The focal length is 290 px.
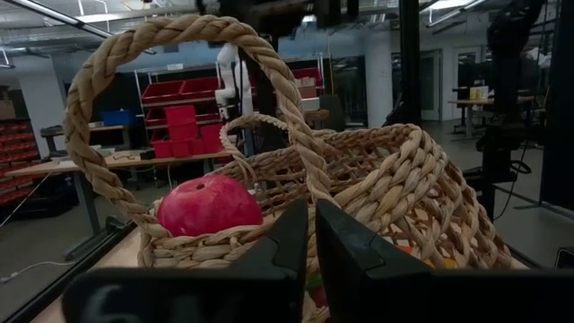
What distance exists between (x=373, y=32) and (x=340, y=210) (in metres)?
5.144

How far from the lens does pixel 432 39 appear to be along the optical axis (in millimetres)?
4889

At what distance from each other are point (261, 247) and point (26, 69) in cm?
639.9

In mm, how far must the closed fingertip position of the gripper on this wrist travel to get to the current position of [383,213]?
47

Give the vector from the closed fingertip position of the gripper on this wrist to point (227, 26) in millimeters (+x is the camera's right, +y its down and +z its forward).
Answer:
(-36, -77, 13)

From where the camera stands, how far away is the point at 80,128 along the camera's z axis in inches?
4.35

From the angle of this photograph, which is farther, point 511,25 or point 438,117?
point 438,117

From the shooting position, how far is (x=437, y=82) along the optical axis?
5.010 metres

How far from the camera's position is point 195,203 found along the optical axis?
17.4 centimetres

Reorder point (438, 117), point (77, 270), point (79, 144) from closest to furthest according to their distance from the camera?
point (79, 144) → point (77, 270) → point (438, 117)

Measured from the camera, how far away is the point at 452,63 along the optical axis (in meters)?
4.923

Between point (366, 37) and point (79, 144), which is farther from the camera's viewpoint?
point (366, 37)

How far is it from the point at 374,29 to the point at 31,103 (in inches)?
222.00

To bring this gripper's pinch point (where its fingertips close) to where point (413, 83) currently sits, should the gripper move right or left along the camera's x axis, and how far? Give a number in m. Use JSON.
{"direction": "right", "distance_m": 0.264}

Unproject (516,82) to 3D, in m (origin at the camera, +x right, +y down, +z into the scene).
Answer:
(0.550, -0.198, 0.697)

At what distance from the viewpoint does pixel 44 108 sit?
15.271ft

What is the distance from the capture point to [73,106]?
0.109 m

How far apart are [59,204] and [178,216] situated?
14.277 feet

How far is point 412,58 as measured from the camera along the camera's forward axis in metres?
0.635

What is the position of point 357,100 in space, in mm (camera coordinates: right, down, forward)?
(1154, -1063, 4938)

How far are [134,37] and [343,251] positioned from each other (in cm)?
10.9

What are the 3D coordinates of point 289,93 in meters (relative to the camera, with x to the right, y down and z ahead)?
(0.000, -0.031, 0.129)

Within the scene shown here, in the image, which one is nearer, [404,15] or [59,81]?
[404,15]

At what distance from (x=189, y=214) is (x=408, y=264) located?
0.136 metres

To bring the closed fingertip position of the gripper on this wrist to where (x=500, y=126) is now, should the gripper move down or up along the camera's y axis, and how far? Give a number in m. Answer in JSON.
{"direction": "up", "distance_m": 0.106}

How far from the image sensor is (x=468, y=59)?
485.9 cm

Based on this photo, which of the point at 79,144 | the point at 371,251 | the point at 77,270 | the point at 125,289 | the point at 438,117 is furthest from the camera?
the point at 438,117
